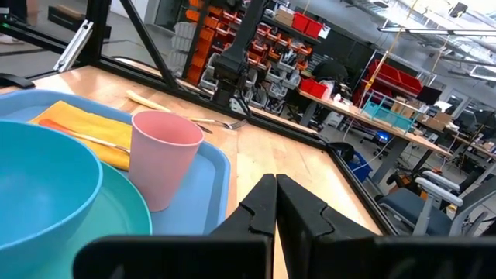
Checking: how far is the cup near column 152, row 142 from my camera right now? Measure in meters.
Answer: Around 0.249 meters.
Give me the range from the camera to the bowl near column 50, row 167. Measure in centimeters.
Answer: 25.0 centimeters or so.
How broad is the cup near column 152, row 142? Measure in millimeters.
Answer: My estimate is 65 millimeters.
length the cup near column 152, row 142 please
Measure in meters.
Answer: It's about 0.096 meters long.
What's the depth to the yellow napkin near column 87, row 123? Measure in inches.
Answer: Around 16.0 inches.
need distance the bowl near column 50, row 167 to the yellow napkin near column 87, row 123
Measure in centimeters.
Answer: It's about 17.7 centimeters.
